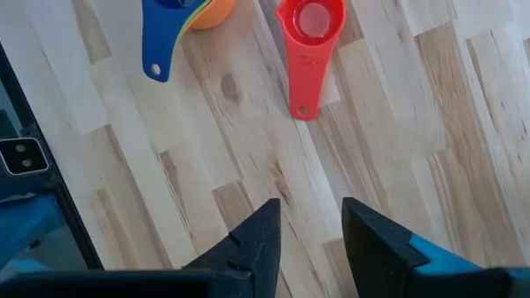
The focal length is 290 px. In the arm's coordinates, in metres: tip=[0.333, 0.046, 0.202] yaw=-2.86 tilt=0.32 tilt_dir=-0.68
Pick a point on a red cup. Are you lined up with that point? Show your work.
Red cup: pixel (312, 18)
Where the gripper would land: (334, 159)
Error right in the picture ~ -0.023 m
Error up in the picture ~ 0.146 m
Picture right, in the arm's axes = (cos(yaw), sin(yaw)) = (cos(-2.86), sin(-2.86)) = (-0.961, -0.278)
Picture up, in the arm's axes = (-sin(yaw), cos(yaw)) = (0.278, -0.961)
Move = error right * picture right + error up * picture up = -0.023 * (-0.961, -0.278) + 0.146 * (0.278, -0.961) = (0.063, -0.134) m
Target = tip + move = (0.333, 0.046) + (0.063, -0.134) = (0.396, -0.088) m
Length of the move = sqrt(0.063**2 + (-0.134)**2) = 0.148 m
Lined up (within 0.02 m)? 0.148 >= 0.02, so no
